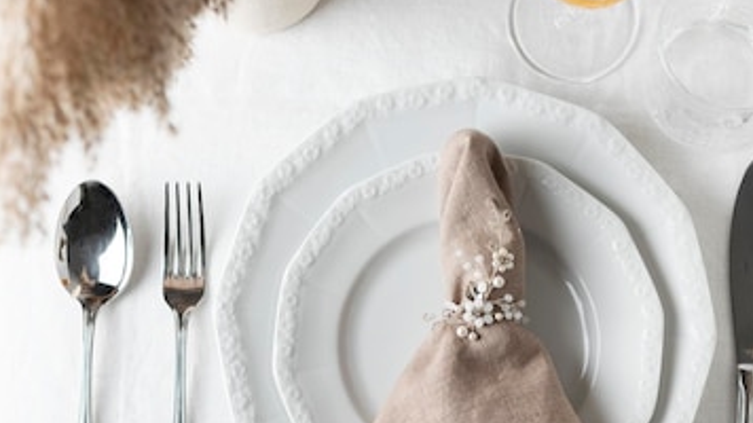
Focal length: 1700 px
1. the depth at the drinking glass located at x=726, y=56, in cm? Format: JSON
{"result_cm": 96}
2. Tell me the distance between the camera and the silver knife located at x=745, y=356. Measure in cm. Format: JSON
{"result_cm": 93}
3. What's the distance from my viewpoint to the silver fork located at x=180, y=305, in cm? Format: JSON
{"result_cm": 93}
